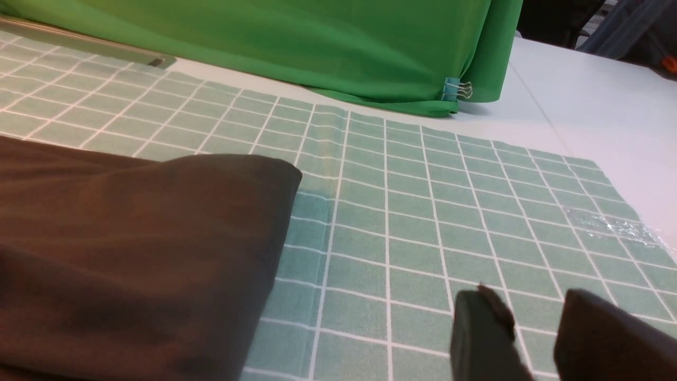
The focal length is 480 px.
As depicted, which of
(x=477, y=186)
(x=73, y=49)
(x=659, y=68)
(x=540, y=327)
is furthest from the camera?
(x=659, y=68)

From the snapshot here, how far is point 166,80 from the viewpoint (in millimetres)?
608

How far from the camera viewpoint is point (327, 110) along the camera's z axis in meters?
0.63

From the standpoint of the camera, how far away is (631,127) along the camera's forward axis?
805 mm

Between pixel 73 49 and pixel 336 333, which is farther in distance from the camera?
pixel 73 49

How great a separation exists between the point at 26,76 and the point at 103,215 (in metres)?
0.30

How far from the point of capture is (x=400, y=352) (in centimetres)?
31.2

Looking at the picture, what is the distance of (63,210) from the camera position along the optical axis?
36.2cm

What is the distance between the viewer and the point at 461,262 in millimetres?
404

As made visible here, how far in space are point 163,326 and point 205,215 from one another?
10.7 centimetres

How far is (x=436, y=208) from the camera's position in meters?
0.47

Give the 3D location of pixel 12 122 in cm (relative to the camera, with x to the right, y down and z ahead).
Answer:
(-31.8, -7.3, 45.6)

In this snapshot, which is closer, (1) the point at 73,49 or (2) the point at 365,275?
(2) the point at 365,275

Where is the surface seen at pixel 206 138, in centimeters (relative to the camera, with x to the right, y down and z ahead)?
(-14.8, -6.3, 50.2)

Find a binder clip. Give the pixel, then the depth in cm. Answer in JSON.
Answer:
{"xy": [458, 90], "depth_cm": 67.3}

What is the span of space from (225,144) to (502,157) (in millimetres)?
338

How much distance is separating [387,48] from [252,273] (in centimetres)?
44.6

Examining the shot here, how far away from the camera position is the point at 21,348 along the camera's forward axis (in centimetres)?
23.4
